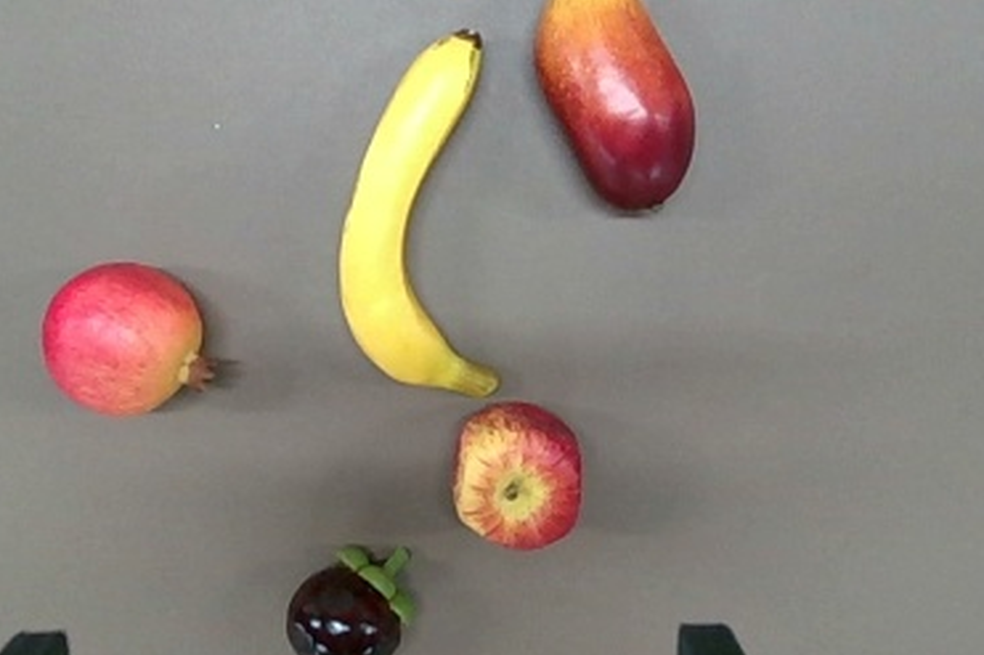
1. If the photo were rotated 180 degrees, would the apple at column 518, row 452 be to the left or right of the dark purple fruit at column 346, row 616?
left
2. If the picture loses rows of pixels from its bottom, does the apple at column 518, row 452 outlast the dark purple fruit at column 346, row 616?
yes
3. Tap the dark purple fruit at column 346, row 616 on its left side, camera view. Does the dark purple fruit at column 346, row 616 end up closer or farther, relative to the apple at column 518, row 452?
closer
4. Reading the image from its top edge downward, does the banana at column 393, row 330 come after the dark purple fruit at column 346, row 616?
no
